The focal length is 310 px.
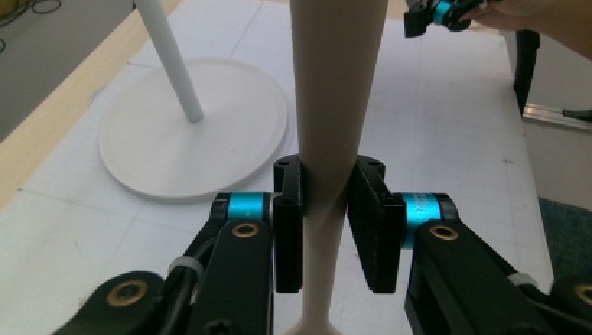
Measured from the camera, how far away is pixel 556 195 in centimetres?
101.7

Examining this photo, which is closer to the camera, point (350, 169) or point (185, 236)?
point (350, 169)

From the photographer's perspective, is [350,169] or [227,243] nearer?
[227,243]

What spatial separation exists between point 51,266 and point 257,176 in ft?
0.645

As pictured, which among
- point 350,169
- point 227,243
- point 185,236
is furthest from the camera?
point 185,236

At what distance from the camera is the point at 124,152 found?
323mm

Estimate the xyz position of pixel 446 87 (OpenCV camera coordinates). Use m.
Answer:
(0.192, -0.102, 0.397)

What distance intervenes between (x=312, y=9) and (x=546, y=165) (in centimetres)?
134.0

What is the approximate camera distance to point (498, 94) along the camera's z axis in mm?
390

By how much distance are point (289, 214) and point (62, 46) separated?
6.106 ft

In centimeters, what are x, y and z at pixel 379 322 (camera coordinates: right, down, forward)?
(6.6, 12.3, 24.7)

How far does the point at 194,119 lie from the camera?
1.128 ft

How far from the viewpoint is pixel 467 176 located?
1.058ft

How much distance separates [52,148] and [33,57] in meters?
1.498

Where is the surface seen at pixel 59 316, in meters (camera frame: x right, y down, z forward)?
(-0.189, 0.120, 0.249)

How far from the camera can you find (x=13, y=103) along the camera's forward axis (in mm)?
1262

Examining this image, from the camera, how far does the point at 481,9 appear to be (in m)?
0.274

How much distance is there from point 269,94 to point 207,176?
5.01 inches

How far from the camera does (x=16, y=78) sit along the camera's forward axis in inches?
52.83

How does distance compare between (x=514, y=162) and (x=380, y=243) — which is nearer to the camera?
(x=380, y=243)

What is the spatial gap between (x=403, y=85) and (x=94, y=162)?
0.371m

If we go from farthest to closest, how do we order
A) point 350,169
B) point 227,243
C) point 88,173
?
1. point 88,173
2. point 350,169
3. point 227,243

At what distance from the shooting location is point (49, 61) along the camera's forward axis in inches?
55.34
